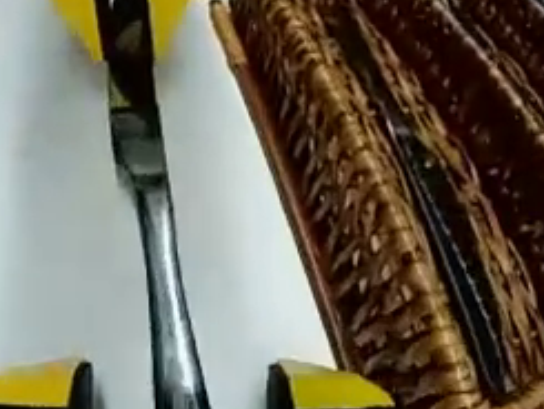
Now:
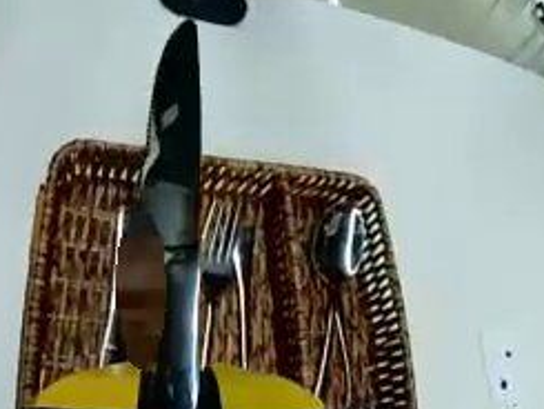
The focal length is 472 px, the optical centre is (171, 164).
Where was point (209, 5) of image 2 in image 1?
out of view
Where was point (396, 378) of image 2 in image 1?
out of view
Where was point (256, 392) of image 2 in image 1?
on the gripper
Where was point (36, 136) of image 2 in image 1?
out of view
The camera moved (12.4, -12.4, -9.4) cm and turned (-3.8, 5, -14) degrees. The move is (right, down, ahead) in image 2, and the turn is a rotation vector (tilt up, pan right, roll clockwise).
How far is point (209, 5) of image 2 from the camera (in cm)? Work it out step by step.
Same point in image 1: out of view, so can't triangulate
Depth ≈ 50.6 cm
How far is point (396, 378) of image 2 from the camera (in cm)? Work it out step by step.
Same point in image 1: out of view, so can't triangulate
Depth ≈ 28.4 cm
